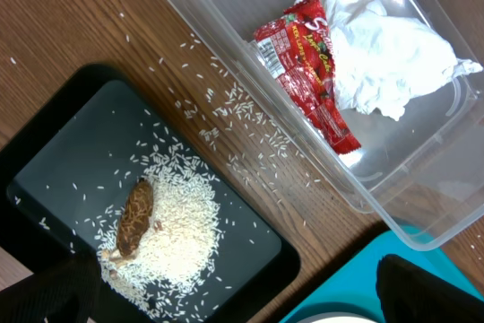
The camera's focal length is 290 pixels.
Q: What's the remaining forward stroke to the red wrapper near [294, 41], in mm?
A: 195 millimetres
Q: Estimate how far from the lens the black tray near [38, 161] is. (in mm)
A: 282 millimetres
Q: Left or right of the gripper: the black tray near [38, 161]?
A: left
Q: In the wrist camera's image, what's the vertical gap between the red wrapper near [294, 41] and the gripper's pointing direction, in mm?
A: up: 56 millimetres
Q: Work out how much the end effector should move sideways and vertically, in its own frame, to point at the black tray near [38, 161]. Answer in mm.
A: left: 197 millimetres, then down: 51 millimetres
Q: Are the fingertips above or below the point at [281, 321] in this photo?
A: above
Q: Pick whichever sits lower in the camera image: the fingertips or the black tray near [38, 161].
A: the fingertips
